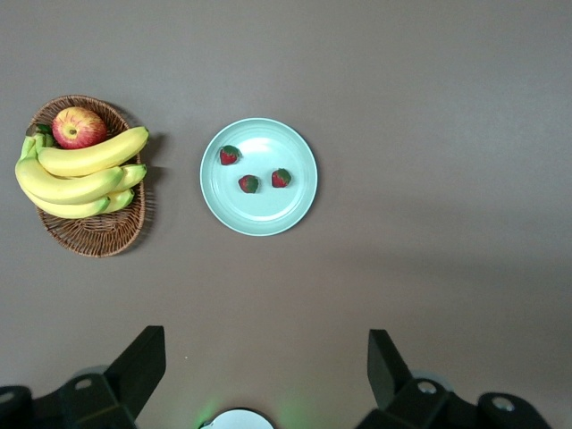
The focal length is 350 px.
In gripper-forward terms, how far away is the red strawberry @ 281,176 from the tips? No need to be exact. Tell me briefly.

About 41 cm.

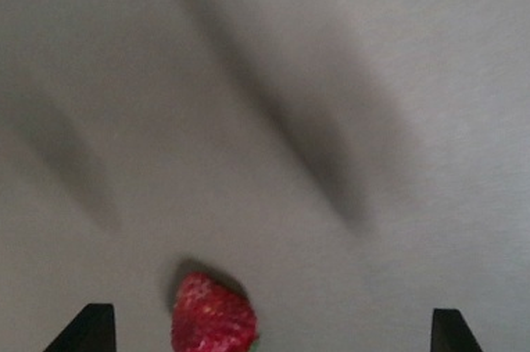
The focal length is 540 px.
In gripper-forward terms, how far away is the red strawberry from the tips? No need to be exact. Tell me briefly.

About 3 cm.

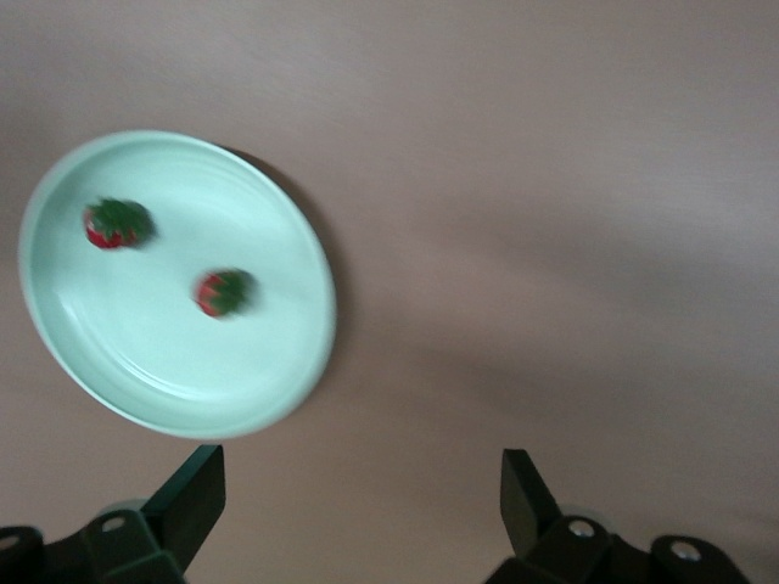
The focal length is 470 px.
In gripper-forward terms, how far away is the strawberry @ 115,224 from the tips? No need to be exact. Tell me briefly.

About 13 cm.

